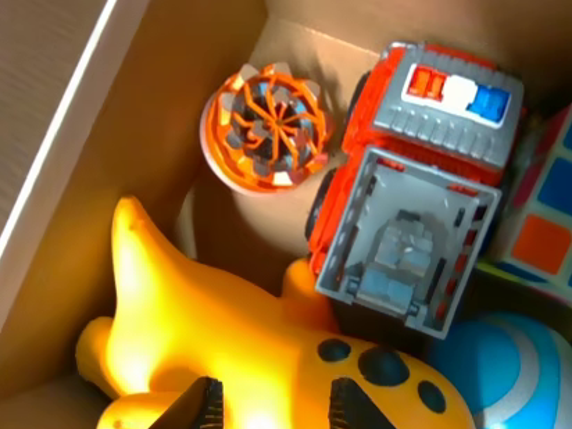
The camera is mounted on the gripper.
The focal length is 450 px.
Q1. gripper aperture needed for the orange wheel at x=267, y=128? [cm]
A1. 5.1

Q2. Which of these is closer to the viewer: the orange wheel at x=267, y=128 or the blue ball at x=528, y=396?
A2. blue ball

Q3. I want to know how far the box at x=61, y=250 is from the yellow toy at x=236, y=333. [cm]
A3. 5.9

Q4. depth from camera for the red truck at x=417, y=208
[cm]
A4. 13.1

